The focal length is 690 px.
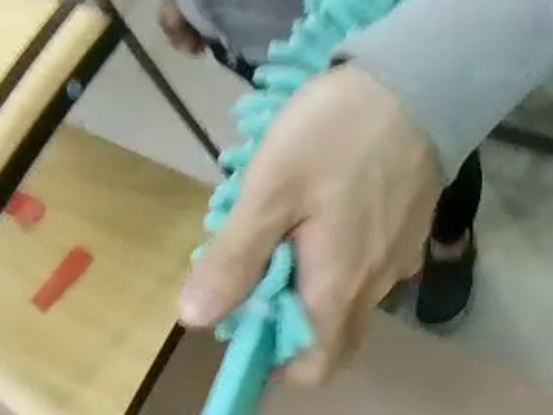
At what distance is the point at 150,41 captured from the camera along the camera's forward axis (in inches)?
79.75

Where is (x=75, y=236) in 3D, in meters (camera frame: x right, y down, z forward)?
(-0.143, 0.019, 0.475)

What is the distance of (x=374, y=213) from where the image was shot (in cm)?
24.1

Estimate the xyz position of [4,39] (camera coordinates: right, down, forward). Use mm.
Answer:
(-132, -80, 308)

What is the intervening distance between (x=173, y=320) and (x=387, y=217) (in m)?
0.214

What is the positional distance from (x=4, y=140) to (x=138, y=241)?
0.633 ft

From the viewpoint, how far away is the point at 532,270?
4.583 ft

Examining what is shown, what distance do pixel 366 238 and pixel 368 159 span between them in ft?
0.091

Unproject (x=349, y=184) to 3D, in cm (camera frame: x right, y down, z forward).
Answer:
(2.5, -0.8, 23.7)

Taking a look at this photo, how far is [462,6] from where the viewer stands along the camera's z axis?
0.244 m

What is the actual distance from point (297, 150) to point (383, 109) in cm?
3.4

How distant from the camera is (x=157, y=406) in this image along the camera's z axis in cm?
57.5

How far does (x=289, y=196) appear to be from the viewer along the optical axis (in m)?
0.235

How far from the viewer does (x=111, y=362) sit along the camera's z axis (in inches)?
16.61

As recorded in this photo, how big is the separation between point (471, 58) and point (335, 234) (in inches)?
3.24

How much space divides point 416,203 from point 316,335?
63 millimetres

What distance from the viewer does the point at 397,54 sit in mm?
241

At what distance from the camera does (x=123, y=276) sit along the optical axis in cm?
44.8
